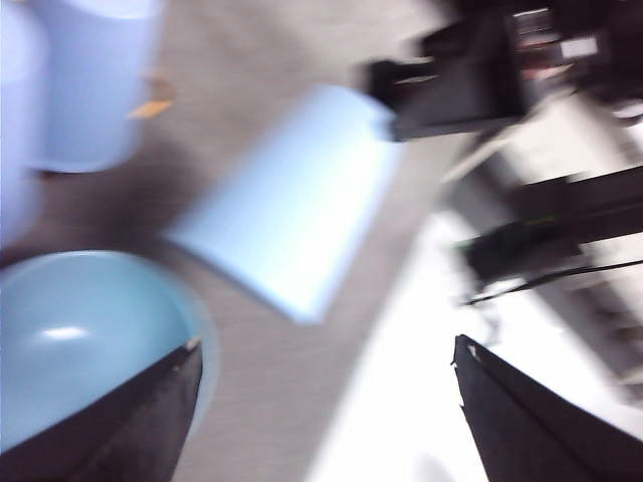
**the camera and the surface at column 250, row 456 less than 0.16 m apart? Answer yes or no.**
No

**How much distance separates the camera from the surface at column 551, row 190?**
The depth is 49.8 cm.

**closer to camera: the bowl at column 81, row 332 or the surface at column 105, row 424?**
Closer: the surface at column 105, row 424

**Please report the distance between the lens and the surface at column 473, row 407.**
10.6 cm, roughly.

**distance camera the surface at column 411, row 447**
The camera is 39.9 cm from the surface at column 411, row 447.

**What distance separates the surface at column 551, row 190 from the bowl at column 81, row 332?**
Just about 46.2 cm.

